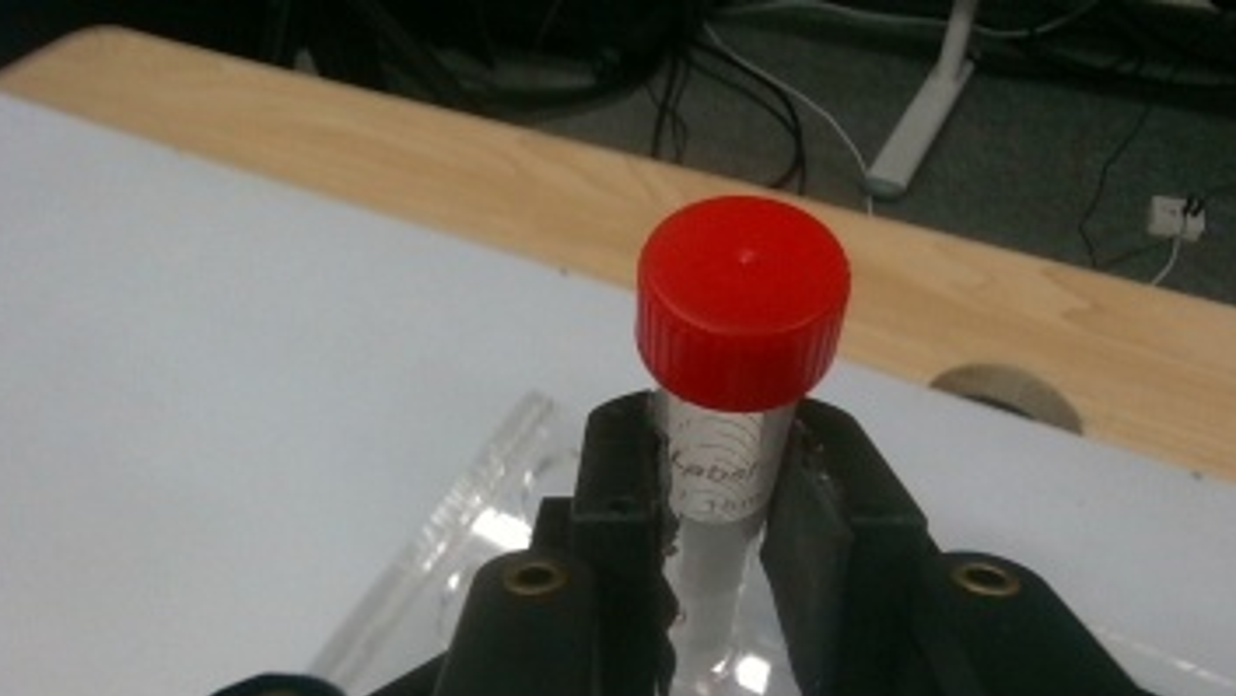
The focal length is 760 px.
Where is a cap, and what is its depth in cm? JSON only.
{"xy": [740, 278], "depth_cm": 6.0}
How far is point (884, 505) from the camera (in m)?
0.073
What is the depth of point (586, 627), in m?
0.063
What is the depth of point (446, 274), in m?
0.274
